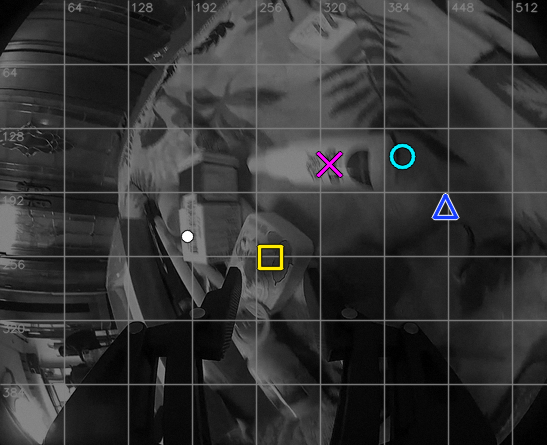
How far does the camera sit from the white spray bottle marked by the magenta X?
Roughly 96 millimeters.
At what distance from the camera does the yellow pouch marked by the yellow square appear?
Roughly 114 millimeters.
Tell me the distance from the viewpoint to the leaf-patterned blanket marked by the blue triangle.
Roughly 78 millimeters.
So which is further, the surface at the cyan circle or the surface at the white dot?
The surface at the white dot.
